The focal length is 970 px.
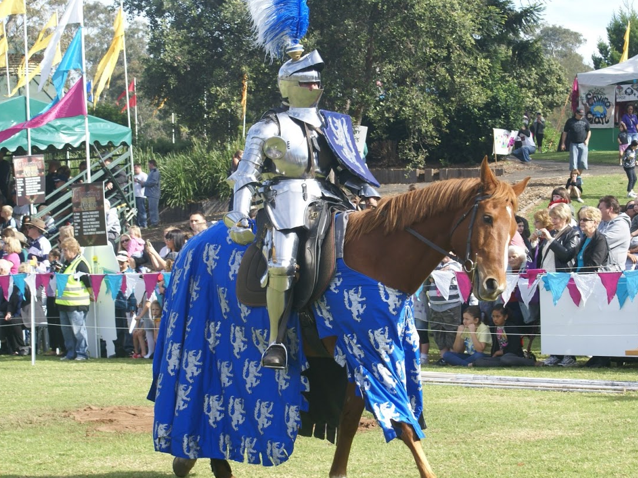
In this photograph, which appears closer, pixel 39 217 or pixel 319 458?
pixel 319 458

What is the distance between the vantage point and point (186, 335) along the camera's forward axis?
666 centimetres

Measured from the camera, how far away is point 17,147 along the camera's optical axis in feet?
70.9

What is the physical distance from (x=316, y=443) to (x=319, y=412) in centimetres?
165

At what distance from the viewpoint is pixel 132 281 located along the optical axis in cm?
1475

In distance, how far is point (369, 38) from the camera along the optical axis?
87.1ft

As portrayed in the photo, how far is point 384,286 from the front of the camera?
5.76 meters

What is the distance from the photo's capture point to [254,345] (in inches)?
248

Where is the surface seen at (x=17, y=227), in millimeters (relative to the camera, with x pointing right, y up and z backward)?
(-6635, 253, -21566)

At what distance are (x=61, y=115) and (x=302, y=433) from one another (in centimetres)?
1599

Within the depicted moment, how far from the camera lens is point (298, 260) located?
5.89m

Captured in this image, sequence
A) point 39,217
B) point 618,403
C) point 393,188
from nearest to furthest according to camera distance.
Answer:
point 618,403 → point 39,217 → point 393,188

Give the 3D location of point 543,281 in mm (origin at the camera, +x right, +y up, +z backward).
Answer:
(2765, -523, -11894)

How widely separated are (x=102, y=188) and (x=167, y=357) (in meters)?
9.58

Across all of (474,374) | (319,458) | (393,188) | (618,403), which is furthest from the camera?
(393,188)

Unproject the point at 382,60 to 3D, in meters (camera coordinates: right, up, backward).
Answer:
(1.75, 4.95, -26.85)

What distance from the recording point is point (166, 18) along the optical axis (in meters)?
30.0

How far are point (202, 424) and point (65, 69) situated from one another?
594 inches

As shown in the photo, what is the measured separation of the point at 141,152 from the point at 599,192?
15.5 m

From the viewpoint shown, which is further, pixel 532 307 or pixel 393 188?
pixel 393 188

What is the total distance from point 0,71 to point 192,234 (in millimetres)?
33133

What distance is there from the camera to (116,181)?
78.7 ft

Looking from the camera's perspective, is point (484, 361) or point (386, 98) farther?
point (386, 98)
